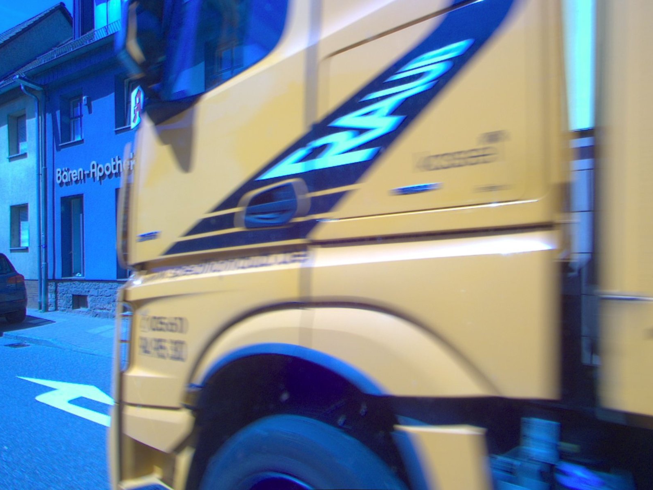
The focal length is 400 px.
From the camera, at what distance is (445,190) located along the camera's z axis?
60.1 inches

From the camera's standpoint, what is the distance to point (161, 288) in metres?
1.88

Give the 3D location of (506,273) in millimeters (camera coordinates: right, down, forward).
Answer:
(657, 101, 1434)

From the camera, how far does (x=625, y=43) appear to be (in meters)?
0.98

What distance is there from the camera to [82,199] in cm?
1199

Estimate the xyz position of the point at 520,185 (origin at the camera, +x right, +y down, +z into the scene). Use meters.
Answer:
(0.56, -0.16, 1.14)

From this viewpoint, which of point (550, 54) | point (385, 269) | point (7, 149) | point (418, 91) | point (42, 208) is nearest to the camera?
point (550, 54)

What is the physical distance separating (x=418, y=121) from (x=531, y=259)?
60 cm

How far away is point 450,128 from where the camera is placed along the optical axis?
1.25m

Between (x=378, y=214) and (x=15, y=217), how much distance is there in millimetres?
14739

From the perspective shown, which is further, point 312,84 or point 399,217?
point 399,217

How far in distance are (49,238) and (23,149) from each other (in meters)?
3.45

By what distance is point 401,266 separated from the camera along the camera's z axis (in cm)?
159

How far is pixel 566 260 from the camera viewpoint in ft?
3.49

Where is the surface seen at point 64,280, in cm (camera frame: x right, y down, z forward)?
(-705, 92, 1114)

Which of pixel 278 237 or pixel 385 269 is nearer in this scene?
pixel 278 237

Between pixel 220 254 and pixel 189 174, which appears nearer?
pixel 220 254

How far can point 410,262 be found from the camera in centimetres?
155

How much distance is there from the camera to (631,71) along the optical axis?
101 centimetres

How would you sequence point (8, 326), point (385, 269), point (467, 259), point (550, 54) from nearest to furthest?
point (550, 54) → point (467, 259) → point (385, 269) → point (8, 326)

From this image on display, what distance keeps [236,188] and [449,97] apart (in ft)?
2.78

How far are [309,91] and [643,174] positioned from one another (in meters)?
1.06

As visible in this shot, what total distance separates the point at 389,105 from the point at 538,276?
2.49 feet
